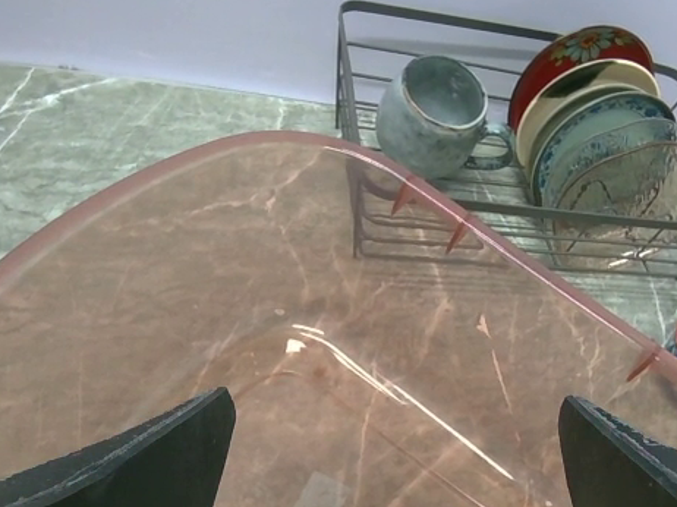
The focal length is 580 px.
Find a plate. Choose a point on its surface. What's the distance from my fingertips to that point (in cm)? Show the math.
Where the fingertips would meet: at (392, 407), depth ≈ 14.9 cm
Plate: at (595, 43), depth ≈ 55.2 cm
Ahead = object depth - fingertip depth = 55.2 - 14.9 = 40.3 cm
Right of the fingertips ≈ 18.1 cm
Down from the fingertips ≈ -30.5 cm
Distance = sqrt(ahead^2 + right^2 + down^2) = sqrt(40.3^2 + 18.1^2 + (-30.5)^2) = 53.7 cm
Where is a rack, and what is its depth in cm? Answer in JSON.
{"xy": [654, 246], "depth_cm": 59.4}
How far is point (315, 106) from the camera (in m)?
0.608
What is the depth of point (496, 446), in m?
0.449
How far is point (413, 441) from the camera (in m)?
0.430
